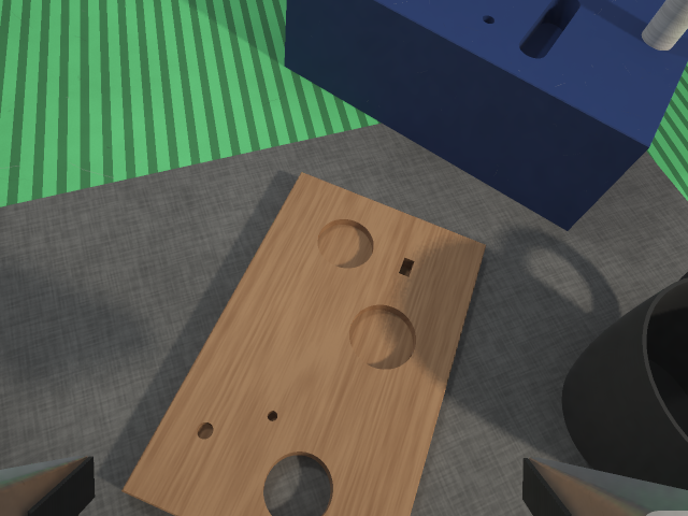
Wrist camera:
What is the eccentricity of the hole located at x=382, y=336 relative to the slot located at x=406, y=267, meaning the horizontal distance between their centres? 4 centimeters
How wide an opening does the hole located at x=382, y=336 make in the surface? 3 centimeters
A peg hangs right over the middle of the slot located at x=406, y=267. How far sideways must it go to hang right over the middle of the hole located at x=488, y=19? 11 centimeters
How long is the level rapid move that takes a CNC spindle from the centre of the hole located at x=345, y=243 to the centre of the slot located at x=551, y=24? 14 centimeters
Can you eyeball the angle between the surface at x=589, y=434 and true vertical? 8 degrees
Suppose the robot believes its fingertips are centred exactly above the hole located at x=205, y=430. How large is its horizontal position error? 4 centimeters
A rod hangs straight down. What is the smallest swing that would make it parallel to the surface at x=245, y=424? 90 degrees
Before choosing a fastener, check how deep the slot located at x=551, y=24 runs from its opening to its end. 2 centimeters
